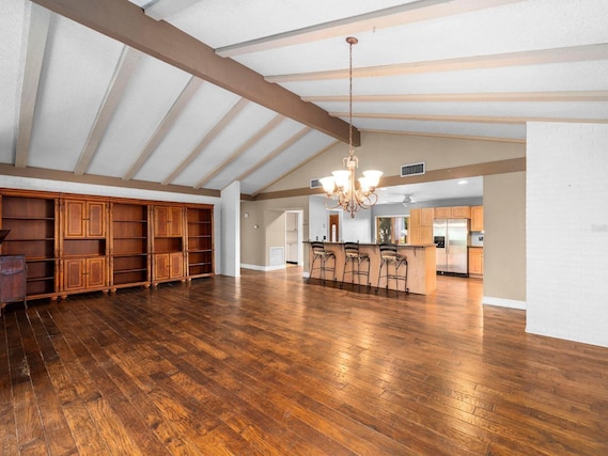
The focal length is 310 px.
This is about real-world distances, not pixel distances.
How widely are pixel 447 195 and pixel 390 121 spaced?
3.86 metres

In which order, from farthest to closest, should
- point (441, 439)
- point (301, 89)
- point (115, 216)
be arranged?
point (115, 216), point (301, 89), point (441, 439)

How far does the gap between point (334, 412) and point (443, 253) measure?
775 cm

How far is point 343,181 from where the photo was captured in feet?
12.9

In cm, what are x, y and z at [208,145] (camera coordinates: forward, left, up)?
(639, 201, 173)

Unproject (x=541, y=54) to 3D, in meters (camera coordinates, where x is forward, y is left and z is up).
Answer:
(2.58, -1.90, 1.39)

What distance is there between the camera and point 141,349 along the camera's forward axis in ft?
11.0

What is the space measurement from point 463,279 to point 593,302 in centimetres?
467

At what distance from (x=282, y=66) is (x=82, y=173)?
4977mm

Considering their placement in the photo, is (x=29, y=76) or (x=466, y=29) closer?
(x=466, y=29)

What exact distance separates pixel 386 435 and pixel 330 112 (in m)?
5.49

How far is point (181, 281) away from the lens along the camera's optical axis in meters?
7.66

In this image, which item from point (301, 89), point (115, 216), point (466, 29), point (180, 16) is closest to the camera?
point (466, 29)

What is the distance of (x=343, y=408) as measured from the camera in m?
2.32

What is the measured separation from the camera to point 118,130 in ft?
16.7

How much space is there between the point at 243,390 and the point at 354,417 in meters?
0.93

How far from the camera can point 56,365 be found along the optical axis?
9.51 feet

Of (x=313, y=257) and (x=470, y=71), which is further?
(x=313, y=257)

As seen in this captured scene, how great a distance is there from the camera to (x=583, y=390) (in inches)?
106

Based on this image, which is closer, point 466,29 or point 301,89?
point 466,29

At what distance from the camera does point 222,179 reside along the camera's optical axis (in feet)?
27.6

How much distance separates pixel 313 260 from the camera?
26.0ft

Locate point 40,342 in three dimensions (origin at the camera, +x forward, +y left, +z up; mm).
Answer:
(3498, 3128, -1354)
